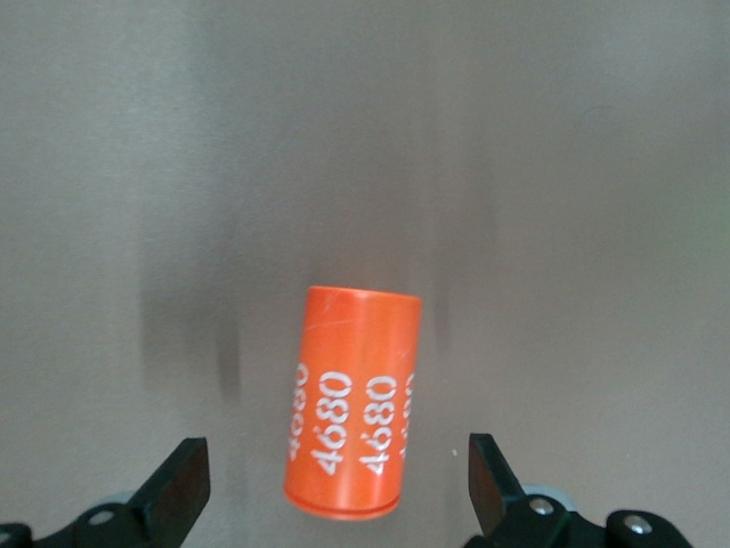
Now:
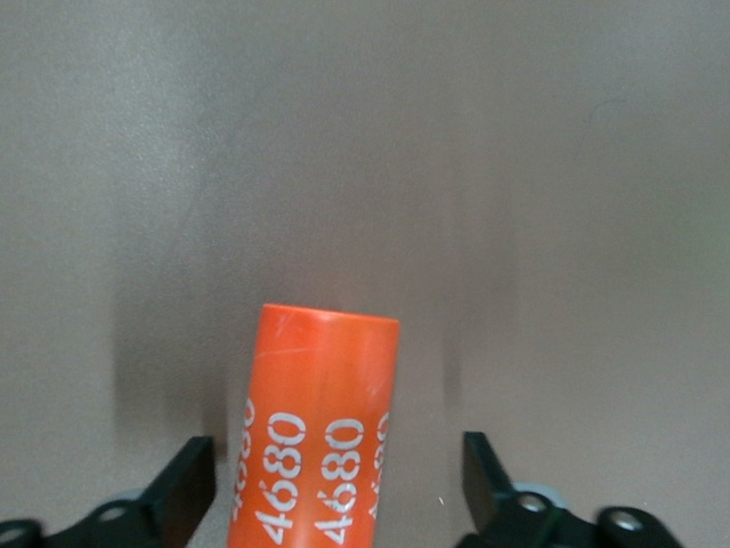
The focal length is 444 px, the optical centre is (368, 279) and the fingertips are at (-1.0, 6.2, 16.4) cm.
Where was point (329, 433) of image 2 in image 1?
[369, 387]
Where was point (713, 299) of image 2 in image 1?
[690, 281]
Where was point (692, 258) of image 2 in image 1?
[672, 245]
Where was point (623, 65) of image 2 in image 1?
[608, 75]
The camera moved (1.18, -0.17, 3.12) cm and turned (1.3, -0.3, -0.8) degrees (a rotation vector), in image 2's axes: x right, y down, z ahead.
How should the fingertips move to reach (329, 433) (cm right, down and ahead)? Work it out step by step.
Match in image 1: (369, 387)
Lens distortion: small
Corrected for the turn = (369, 387) rotated by (-1.3, 0.3, 0.8) degrees = (370, 398)
Disparity in x = 370 - 329 = 41 px
Pixels from centre = 370 - 368 = 2 px
Depth = (focal length * move right - pixels from centre * move ahead) / disparity = (444 * 1.18 - 2 * 3.12) / 41 = (523.92 - 6.24) / 41 = 517.68 / 41 = 12.6 cm
Right of the camera = (x - centre x) * depth / focal length = (329 - 368) * 12.6 / 444 = -1.1 cm
Down from the camera = (y - centre y) * depth / focal length = (433 - 279) * 12.6 / 444 = 4.4 cm
From the fingertips = (right, down, depth) - fingertips = (-1.1, 4.4, 12.6) - (-1.0, 6.2, 16.4) = (-0.1, -1.8, -3.8) cm
Between the fingers? no
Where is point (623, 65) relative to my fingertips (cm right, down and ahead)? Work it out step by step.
Match in image 1: (608, 75)
Lens distortion: small
Corrected for the turn = (608, 75) rotated by (-1.3, 0.3, 0.8) degrees = (611, 90)
Disparity in y = 90 - 65 = 25 px
Pixels from centre = 90 - 279 = -189 px
Depth = (focal length * move down - pixels from centre * move ahead) / disparity = (444 * (-0.17) - (-189) * 3.12) / 25 = (-75.48 - (-589.68)) / 25 = 514.2 / 25 = 20.6 cm
Right of the camera ~ 12.0 cm
Down from the camera ~ -10.0 cm
From the fingertips = (right, down, depth) - fingertips = (12.0, -10.0, 20.6) - (-1.0, 6.2, 16.4) = (13.0, -16.2, 4.2) cm
Between the fingers? no
